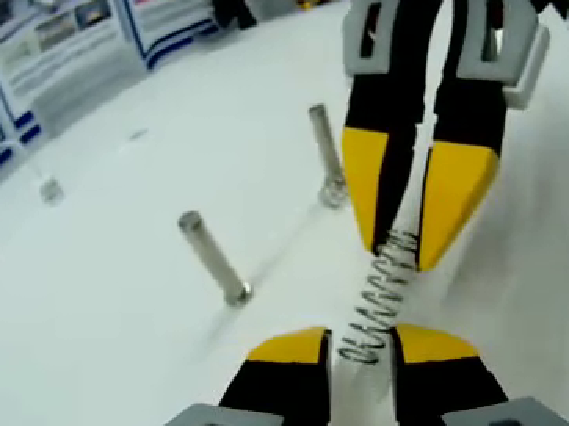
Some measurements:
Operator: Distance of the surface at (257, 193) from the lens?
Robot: The surface at (257, 193) appears at a camera distance of 9.9 in.
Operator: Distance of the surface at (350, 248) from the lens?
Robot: The surface at (350, 248) appears at a camera distance of 7.1 in.
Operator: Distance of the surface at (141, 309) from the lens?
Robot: The surface at (141, 309) appears at a camera distance of 7.6 in.
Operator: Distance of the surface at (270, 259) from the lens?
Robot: The surface at (270, 259) appears at a camera distance of 7.7 in.
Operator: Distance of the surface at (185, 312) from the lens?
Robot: The surface at (185, 312) appears at a camera distance of 7.2 in.
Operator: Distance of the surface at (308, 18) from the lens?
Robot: The surface at (308, 18) appears at a camera distance of 40.0 in.
